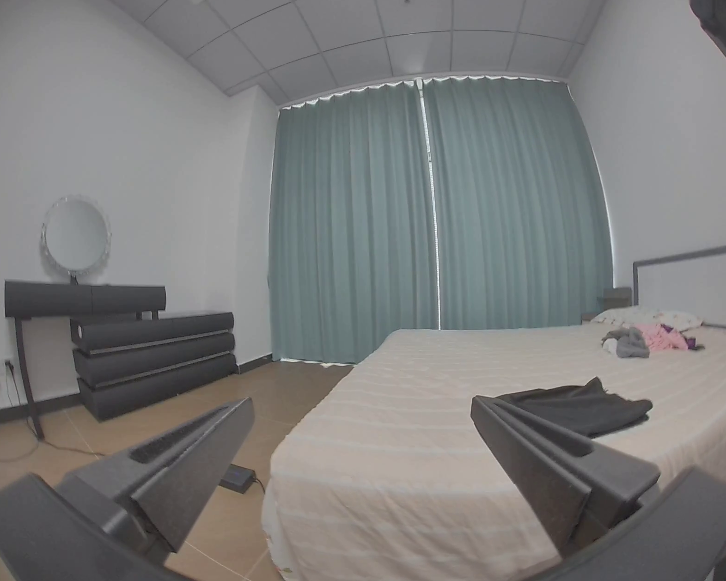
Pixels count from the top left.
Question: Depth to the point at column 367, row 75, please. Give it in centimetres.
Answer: 195.4 centimetres

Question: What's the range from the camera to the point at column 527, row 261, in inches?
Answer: 69.3 inches

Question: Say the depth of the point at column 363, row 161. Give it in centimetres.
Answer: 212.9 centimetres

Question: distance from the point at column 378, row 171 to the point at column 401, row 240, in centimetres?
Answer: 69.7 centimetres

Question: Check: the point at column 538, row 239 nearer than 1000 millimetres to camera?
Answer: no

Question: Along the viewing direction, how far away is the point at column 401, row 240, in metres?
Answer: 2.040 metres

